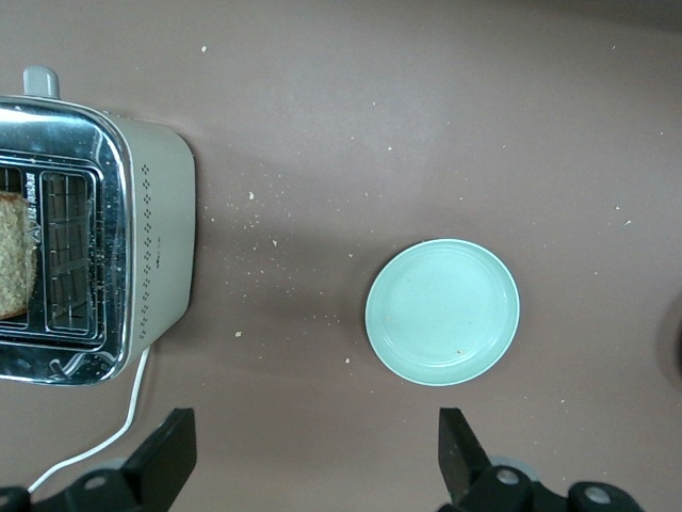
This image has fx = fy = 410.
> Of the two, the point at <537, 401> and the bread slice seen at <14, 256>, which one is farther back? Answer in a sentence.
The point at <537, 401> is more distant.
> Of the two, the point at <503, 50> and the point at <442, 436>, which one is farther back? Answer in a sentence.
The point at <503, 50> is more distant.
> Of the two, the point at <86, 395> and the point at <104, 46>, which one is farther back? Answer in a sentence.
The point at <86, 395> is more distant.
